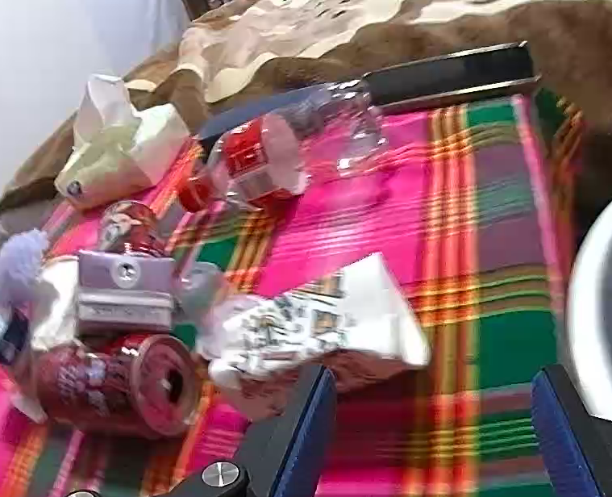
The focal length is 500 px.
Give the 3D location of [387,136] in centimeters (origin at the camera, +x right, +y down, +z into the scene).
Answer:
(5.8, -8.2, 35.4)

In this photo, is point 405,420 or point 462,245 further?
point 462,245

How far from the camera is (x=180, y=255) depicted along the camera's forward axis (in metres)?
0.356

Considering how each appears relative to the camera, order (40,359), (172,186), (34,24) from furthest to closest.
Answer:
(34,24), (172,186), (40,359)

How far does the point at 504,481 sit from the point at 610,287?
103 mm

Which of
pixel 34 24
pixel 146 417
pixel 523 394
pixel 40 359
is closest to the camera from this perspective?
pixel 523 394

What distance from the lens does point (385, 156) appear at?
33.6 centimetres

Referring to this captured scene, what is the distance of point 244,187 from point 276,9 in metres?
1.122

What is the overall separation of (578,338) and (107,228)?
0.964ft

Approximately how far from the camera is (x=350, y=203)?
12.14 inches

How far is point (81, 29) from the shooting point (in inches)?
68.46

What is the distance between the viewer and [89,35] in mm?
1783

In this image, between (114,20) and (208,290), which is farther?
(114,20)

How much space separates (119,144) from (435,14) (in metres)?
0.469

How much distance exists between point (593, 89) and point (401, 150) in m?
0.309

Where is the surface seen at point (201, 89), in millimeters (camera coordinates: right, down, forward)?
(-176, -249, 760)

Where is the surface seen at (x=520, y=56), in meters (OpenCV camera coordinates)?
(0.169, -0.161, 0.359)

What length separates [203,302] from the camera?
0.244 meters

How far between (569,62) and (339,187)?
0.363m

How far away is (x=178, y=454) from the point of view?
219mm

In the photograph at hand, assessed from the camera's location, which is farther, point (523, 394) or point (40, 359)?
point (40, 359)

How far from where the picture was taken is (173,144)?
1.665ft

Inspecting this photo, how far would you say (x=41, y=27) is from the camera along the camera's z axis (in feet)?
5.086
